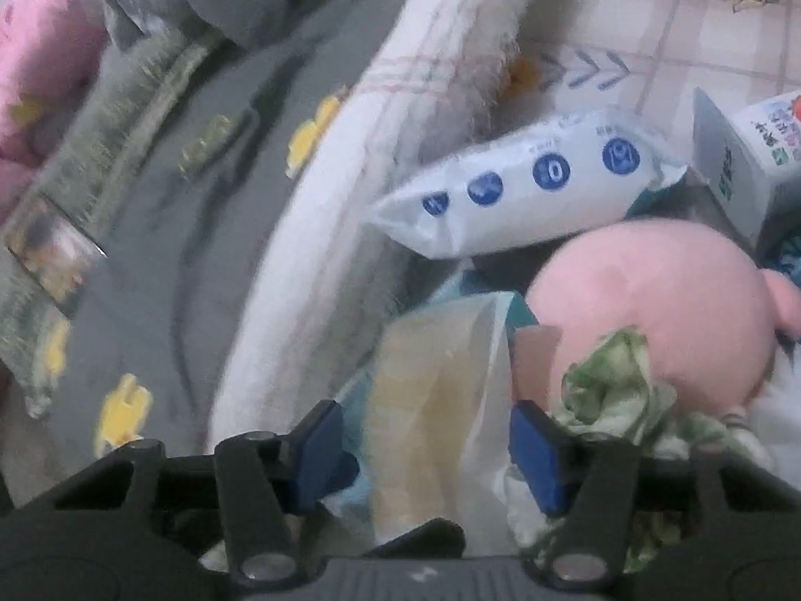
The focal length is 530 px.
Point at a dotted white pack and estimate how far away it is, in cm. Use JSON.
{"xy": [530, 180], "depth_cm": 19.2}
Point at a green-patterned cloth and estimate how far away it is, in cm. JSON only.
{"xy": [615, 381], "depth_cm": 12.7}
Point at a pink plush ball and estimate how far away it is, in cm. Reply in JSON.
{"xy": [657, 296], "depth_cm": 16.1}
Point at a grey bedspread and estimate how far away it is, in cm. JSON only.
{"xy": [191, 155], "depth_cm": 42.7}
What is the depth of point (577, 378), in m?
0.13
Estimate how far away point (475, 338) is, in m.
0.15
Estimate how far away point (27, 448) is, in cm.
180.7
